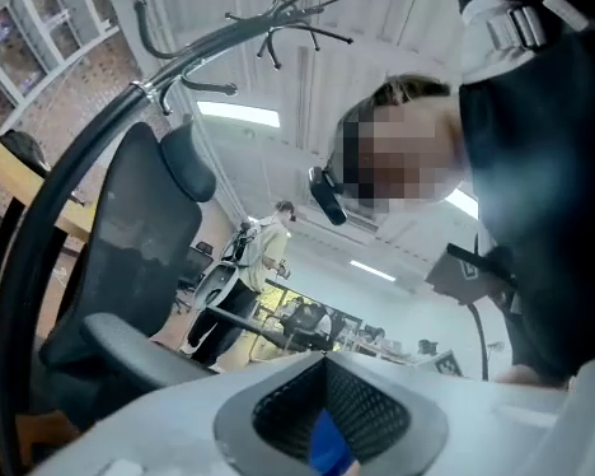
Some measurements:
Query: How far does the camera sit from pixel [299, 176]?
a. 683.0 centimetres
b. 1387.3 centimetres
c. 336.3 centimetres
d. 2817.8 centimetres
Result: c. 336.3 centimetres
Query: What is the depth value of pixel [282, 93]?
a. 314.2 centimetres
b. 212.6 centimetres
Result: b. 212.6 centimetres
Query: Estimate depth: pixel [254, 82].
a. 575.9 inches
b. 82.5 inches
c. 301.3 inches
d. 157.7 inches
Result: b. 82.5 inches
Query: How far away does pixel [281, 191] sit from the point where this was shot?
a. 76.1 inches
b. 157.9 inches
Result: b. 157.9 inches
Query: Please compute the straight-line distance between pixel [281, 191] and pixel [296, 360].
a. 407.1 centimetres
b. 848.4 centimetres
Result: a. 407.1 centimetres
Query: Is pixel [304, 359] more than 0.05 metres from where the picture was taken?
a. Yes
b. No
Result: a. Yes
